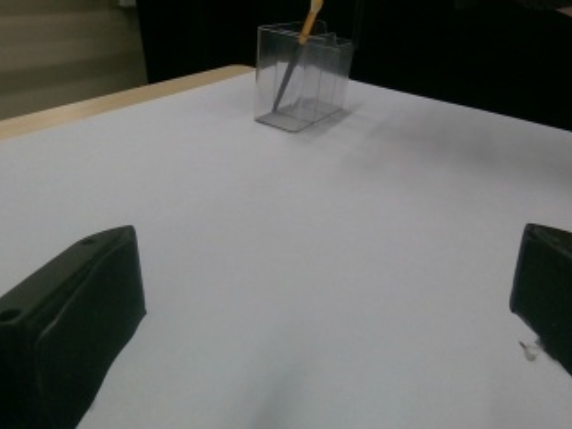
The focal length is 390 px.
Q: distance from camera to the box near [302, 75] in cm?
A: 39.9 cm.
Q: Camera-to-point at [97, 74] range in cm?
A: 158.3 cm.
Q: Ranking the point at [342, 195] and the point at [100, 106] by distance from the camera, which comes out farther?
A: The point at [100, 106].
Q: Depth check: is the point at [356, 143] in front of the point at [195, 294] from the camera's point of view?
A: No.
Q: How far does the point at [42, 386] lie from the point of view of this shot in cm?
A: 5.8 cm.
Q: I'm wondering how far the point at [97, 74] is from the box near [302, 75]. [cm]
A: 148.6 cm.
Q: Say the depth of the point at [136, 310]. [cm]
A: 8.5 cm.
